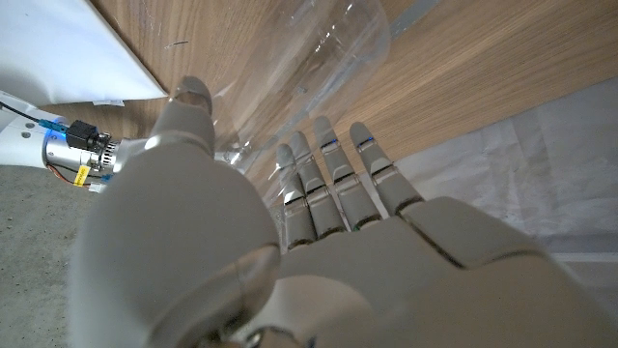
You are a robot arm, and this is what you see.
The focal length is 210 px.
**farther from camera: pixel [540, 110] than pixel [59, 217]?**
no

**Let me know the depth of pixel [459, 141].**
40.2 centimeters

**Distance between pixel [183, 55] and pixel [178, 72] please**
3.4 centimeters

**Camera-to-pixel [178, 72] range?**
31.2 centimeters

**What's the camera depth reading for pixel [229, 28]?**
25.1 centimeters

